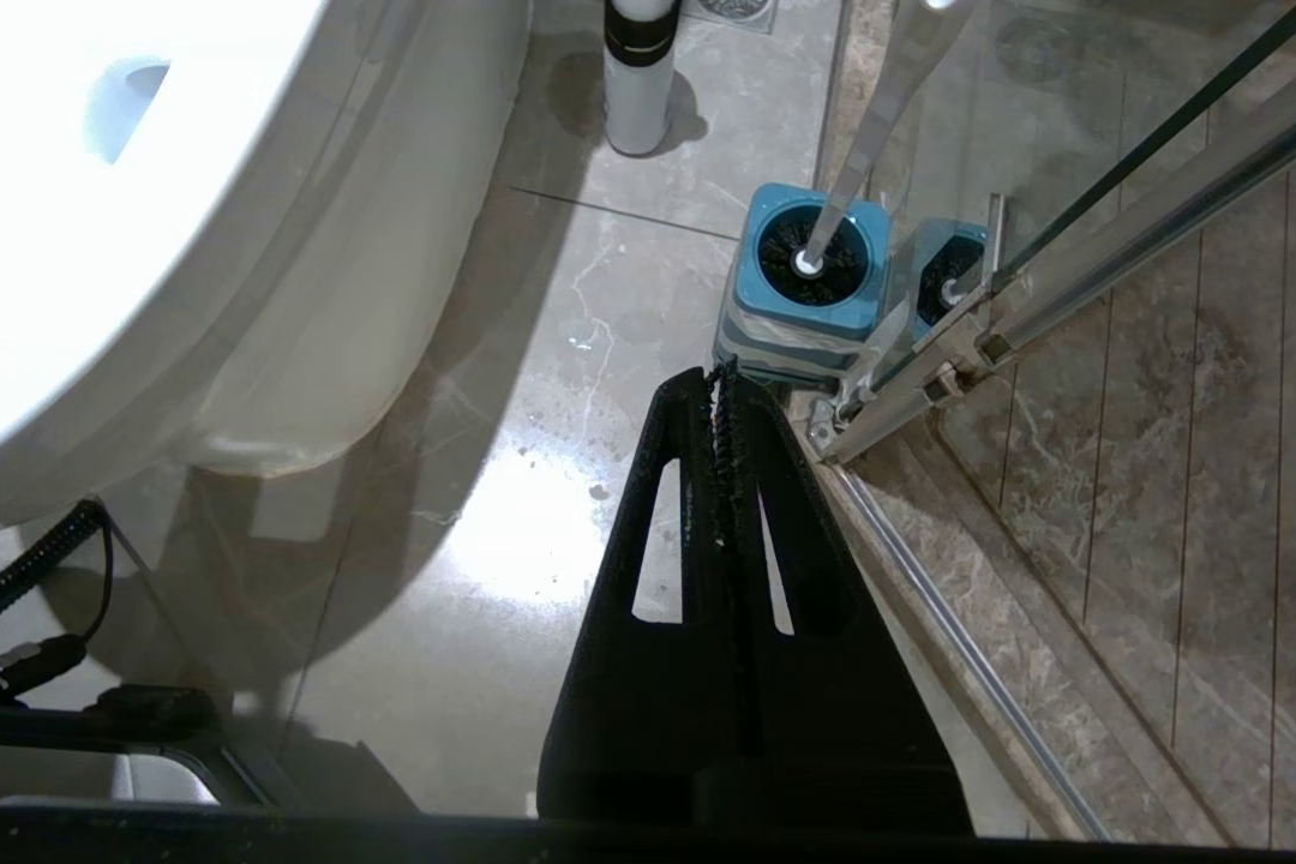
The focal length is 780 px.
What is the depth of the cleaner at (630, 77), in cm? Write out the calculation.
Actual size ≈ 5.5 cm
Opposite edges: (604, 76), (673, 79)
Size in pixels = √((673 - 604)² + (79 - 76)²) = 69 px
Depth = focal length · actual size / size in pixels = 780 · 5.5 / 69 = 62.2 cm
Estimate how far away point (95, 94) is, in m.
0.484
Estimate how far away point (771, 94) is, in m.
0.742
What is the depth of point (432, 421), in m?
0.647
